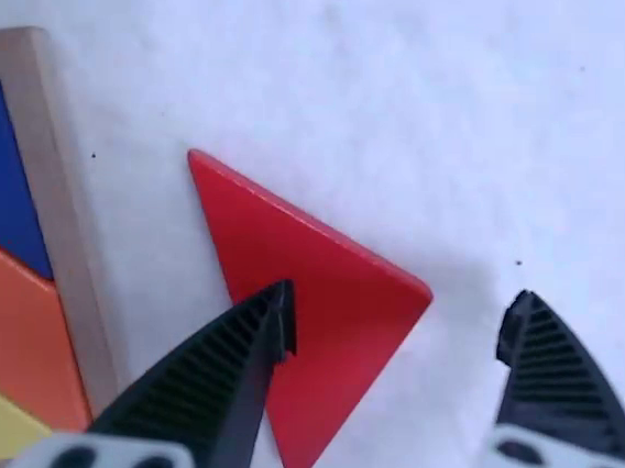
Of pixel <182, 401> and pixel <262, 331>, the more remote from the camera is pixel <262, 331>.
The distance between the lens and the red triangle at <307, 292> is 0.127 m.
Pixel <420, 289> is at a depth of 0.125 m.
